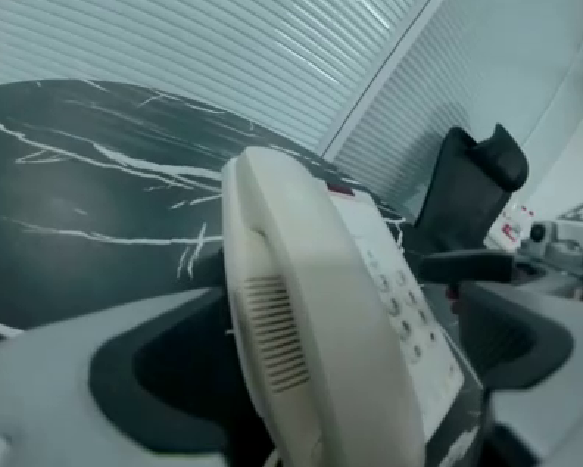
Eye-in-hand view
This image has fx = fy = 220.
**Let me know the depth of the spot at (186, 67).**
Around 38.2 centimeters

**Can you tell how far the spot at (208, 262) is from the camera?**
Around 19.3 centimeters

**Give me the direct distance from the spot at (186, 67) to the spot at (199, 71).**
Around 3.1 centimeters

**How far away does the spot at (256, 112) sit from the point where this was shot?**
Around 49.8 centimeters

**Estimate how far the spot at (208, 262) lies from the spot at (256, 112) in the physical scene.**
Around 44.2 centimeters

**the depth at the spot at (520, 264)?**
Around 14.6 centimeters

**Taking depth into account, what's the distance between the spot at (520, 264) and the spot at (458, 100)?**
Around 77.3 centimeters

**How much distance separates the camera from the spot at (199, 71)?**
Around 39.6 centimeters

